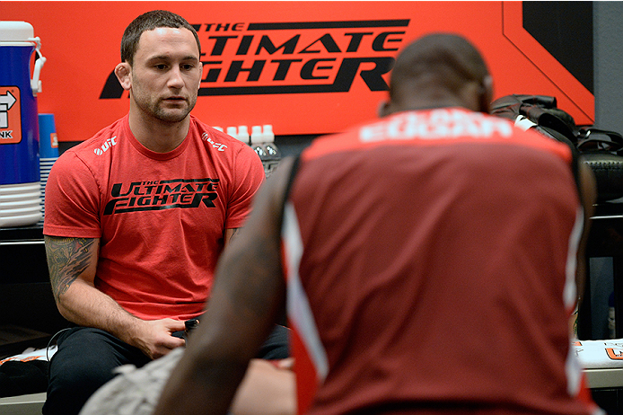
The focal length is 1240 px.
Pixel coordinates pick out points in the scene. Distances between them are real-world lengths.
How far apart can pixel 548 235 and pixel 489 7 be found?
161 inches

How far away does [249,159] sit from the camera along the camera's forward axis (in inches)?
154

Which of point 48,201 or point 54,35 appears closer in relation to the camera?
point 48,201

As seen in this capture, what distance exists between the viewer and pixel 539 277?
152 cm

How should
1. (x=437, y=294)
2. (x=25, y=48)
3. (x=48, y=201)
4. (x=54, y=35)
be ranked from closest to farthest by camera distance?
(x=437, y=294), (x=48, y=201), (x=25, y=48), (x=54, y=35)

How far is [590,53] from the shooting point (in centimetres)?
555

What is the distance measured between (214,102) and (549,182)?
399 centimetres

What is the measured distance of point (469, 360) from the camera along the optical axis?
145 cm

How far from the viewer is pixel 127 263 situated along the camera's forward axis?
357cm

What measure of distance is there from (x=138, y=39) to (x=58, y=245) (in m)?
0.70

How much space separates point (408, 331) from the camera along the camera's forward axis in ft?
4.83

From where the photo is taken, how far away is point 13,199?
4359 millimetres

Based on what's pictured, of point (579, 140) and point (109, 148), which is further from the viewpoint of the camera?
point (579, 140)

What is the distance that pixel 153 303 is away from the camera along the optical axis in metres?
3.57

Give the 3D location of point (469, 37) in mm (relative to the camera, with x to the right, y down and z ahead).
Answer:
(710, -767, 5570)

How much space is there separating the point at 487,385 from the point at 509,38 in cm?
425

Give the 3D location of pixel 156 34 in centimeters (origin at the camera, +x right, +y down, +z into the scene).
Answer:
(-47, -52, 374)

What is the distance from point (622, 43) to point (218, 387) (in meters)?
4.33

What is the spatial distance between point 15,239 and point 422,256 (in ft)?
10.00

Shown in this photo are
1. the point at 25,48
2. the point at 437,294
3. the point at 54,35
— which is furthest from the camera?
the point at 54,35

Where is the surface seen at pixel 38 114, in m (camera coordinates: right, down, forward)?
(-1.09, -0.37, 4.94)

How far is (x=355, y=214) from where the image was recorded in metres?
1.50

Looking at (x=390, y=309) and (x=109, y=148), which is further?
(x=109, y=148)
